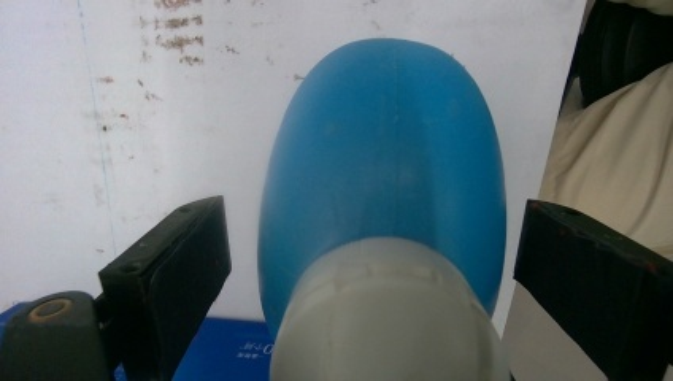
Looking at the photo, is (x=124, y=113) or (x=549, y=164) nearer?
(x=124, y=113)

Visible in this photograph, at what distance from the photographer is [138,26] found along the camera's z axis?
0.212 meters

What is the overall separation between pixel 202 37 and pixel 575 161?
0.373 m

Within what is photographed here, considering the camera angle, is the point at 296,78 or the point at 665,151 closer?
the point at 296,78

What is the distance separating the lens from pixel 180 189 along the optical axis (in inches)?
9.47

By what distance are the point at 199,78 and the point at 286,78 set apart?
5.6cm

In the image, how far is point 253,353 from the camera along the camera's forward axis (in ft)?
0.774

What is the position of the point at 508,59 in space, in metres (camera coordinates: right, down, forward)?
(0.113, -0.085, 0.221)

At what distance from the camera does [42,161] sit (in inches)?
9.28

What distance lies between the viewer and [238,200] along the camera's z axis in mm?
243

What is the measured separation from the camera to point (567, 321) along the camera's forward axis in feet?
0.260

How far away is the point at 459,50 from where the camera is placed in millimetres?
220

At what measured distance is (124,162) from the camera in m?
0.235

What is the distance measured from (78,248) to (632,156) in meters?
0.500

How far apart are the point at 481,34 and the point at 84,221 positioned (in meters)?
0.302

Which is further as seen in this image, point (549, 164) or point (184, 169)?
point (549, 164)

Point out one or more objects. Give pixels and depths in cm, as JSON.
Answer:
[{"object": "blue box", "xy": [221, 350], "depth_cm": 23.8}]

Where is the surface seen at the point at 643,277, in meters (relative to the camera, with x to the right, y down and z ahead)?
(0.056, 0.016, 0.062)
